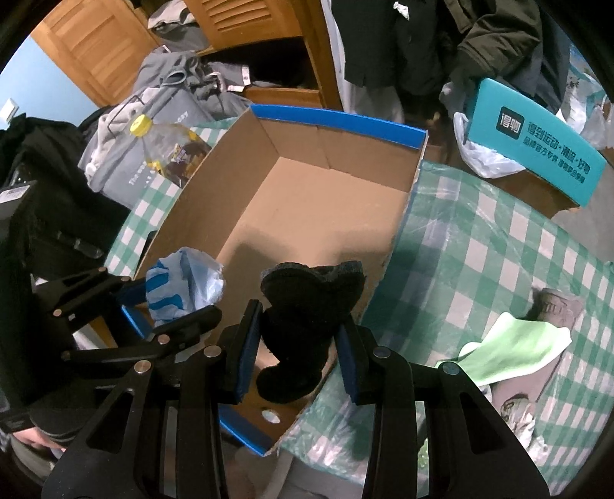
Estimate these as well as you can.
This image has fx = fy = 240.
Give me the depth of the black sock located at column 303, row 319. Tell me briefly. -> Roughly 10.4cm from the viewpoint.
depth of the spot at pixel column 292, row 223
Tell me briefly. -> Approximately 31.7cm.
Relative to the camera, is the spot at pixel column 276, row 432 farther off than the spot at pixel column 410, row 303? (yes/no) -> no
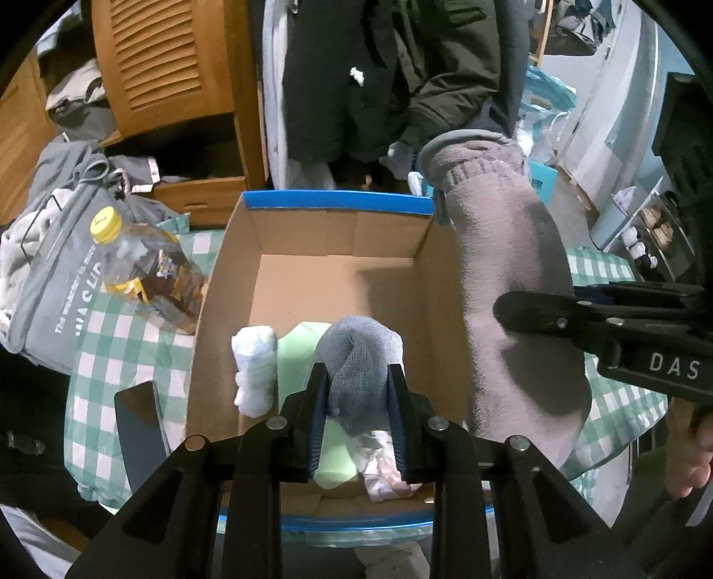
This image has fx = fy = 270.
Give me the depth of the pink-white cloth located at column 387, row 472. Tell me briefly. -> Roughly 19.9cm from the viewpoint.
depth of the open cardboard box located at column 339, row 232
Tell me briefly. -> Approximately 32.9cm.
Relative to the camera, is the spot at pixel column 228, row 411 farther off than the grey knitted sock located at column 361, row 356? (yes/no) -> yes
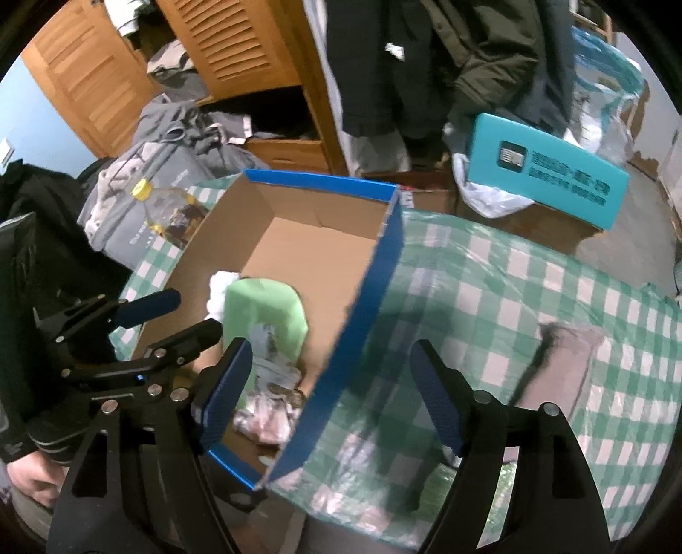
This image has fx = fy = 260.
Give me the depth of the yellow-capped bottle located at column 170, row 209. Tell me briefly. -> Roughly 31.4cm from the viewpoint.
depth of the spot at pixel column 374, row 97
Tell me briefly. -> Approximately 43.5cm.
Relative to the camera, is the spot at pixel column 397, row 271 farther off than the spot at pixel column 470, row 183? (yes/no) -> no
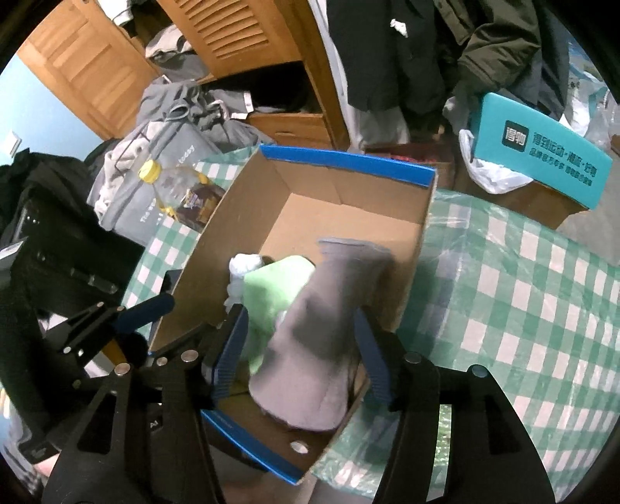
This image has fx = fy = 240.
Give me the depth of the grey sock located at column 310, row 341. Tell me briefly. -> Roughly 21.3cm from the viewpoint.
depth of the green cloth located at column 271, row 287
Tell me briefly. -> Approximately 28.0cm.
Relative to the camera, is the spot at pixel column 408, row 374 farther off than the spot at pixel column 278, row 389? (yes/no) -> no
